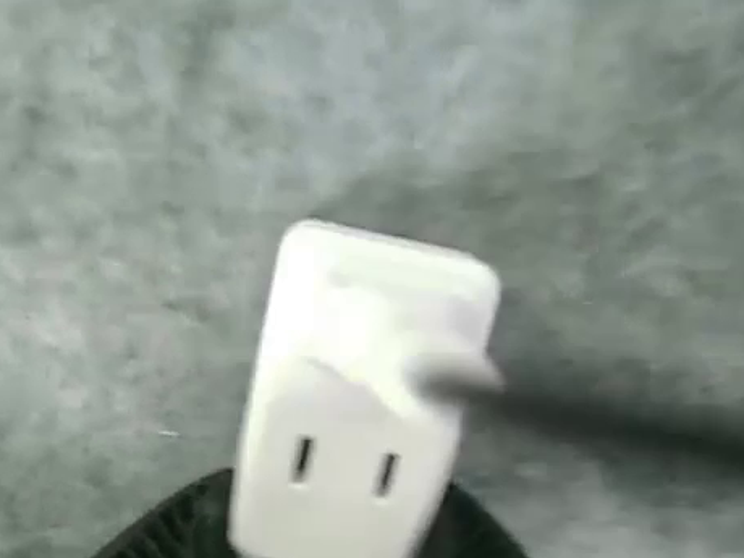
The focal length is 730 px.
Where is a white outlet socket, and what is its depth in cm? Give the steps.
Position in the image: (338, 481)
Edge pixels: (252, 388), (459, 431)
Span in pixels = √((459 - 252)² + (431 - 388)²) = 211 px
Real span ≈ 2.9 cm
Depth = focal length · real span / span in pixels = 730 · 2.9 / 211 = 10.0 cm
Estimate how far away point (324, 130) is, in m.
0.110
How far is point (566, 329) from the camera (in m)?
0.116
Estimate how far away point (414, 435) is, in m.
0.099
